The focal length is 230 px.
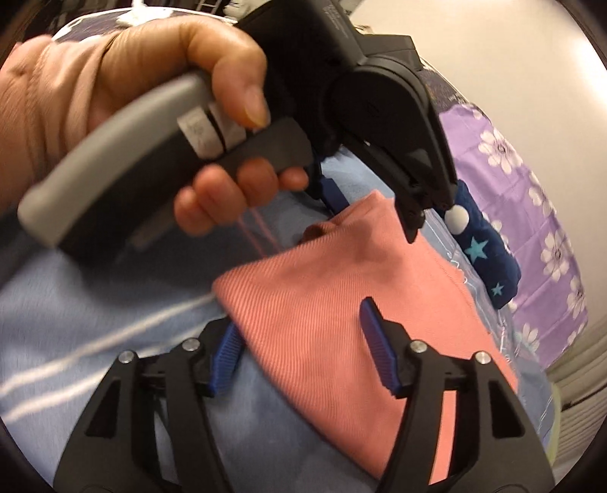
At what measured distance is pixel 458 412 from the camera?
0.054 m

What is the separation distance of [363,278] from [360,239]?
2.8 cm

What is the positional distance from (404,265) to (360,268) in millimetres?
57

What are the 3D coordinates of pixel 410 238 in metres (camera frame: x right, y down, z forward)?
(0.076, -0.001, 0.153)

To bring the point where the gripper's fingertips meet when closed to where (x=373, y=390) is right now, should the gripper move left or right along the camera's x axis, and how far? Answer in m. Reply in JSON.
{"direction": "right", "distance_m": 0.037}

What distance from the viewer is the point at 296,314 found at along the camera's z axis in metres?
0.109

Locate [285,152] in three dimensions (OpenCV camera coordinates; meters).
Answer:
(-0.007, -0.034, 0.084)

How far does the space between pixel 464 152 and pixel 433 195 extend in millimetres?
1036

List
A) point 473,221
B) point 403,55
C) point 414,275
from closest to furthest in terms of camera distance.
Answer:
point 403,55 < point 414,275 < point 473,221

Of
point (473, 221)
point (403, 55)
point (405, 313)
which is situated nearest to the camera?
point (403, 55)

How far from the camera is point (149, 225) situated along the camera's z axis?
0.057 metres

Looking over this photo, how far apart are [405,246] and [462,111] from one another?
1123mm

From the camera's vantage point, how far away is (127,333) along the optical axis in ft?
0.233

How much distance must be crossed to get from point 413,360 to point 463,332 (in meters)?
0.191

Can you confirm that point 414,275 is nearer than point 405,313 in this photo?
No

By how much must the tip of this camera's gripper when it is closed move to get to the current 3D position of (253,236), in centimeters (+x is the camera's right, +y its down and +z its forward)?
(-3.1, -3.9, 0.8)

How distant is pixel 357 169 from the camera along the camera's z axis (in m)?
0.290

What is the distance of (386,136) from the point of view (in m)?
0.081

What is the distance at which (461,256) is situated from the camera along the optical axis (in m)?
0.339

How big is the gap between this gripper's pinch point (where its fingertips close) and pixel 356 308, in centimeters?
3.0

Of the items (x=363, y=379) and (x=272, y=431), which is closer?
(x=272, y=431)

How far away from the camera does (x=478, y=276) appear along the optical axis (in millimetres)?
353

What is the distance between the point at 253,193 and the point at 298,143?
0.028m

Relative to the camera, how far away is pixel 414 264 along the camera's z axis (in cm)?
19.8

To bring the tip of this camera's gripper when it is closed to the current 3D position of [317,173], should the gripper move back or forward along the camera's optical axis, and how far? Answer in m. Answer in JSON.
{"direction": "forward", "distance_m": 0.034}

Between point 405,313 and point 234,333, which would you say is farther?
point 405,313

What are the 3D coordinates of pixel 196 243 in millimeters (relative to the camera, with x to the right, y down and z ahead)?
(-57, 2, 115)
